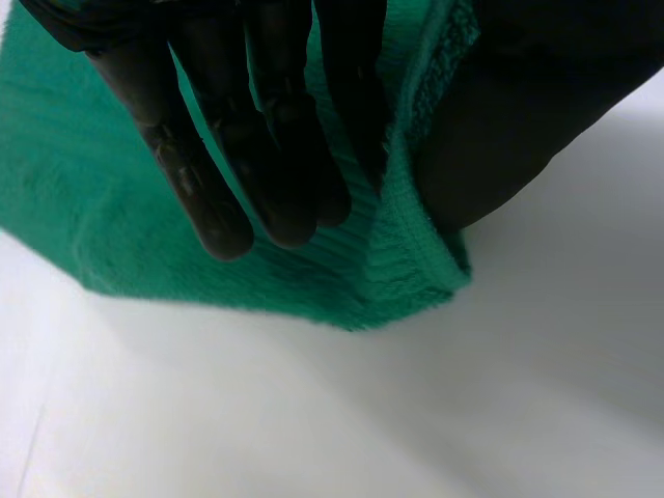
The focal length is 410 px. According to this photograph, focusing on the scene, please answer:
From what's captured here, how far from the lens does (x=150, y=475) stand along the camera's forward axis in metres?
0.220

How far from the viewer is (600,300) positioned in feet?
0.537

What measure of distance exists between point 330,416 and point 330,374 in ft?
0.064

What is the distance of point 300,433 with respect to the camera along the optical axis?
19.5cm

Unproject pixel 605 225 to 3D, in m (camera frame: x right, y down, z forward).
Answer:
(0.113, -0.011, 0.167)

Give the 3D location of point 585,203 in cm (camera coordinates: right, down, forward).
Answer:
(10.7, -2.1, 17.1)

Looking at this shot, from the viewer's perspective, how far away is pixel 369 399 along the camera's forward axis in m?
0.187

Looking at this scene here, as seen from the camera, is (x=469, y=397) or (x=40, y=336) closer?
(x=469, y=397)

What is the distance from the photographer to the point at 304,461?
7.60 inches

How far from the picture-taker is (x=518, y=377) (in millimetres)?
169

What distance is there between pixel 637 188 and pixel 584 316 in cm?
5.7

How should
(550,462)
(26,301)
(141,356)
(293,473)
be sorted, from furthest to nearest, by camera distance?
(26,301), (141,356), (293,473), (550,462)

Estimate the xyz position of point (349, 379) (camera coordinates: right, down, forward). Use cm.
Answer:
(0.8, 6.0, 19.1)

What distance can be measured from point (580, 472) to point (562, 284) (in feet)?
0.241

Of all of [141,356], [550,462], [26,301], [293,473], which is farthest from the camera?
[26,301]

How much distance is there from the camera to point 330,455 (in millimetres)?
189

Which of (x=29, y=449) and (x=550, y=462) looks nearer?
(x=550, y=462)

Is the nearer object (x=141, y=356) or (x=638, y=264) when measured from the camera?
(x=638, y=264)

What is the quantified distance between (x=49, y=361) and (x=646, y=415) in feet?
1.066

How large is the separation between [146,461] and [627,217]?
0.263 metres

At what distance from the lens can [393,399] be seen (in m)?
0.184

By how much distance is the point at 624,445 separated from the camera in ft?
0.507

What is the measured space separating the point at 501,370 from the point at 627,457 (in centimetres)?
5.2
